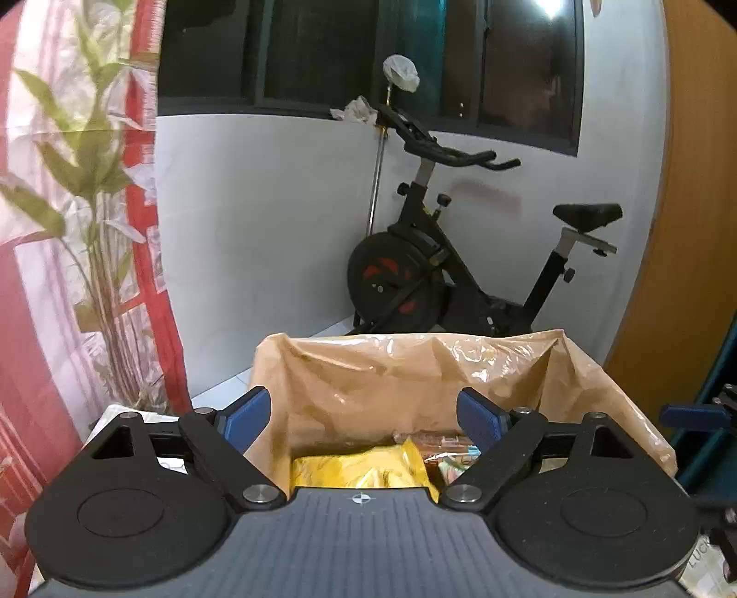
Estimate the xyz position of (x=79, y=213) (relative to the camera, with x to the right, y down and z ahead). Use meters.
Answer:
(-0.428, -0.146, 0.373)

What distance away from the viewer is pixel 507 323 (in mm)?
1201

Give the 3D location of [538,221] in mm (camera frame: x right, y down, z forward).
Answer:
(700, -352, 1213)

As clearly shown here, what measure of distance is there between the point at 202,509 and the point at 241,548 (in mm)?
13

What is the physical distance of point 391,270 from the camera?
55.77 inches

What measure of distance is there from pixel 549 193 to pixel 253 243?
3.760 ft

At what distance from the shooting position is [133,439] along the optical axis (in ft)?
0.23

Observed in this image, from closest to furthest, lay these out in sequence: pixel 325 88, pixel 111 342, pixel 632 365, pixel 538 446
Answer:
pixel 538 446 < pixel 111 342 < pixel 632 365 < pixel 325 88

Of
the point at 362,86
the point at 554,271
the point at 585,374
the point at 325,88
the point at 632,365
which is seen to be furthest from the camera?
the point at 362,86

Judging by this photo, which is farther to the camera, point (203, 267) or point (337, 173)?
point (337, 173)

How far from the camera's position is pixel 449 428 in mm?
337

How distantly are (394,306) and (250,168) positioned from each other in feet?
2.62

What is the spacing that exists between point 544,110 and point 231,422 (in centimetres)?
154.2

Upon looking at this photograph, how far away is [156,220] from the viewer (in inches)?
24.15

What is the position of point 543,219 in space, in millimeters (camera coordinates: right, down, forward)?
(715, -361, 1196)

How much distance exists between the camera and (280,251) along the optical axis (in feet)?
4.26

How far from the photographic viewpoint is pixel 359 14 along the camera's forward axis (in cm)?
127.7

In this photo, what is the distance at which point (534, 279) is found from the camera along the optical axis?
4.231ft

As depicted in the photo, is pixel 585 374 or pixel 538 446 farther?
pixel 585 374

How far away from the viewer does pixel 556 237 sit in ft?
3.86

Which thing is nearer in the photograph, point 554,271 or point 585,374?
point 585,374

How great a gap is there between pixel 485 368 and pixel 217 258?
1.01m

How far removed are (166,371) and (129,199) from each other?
38.1cm
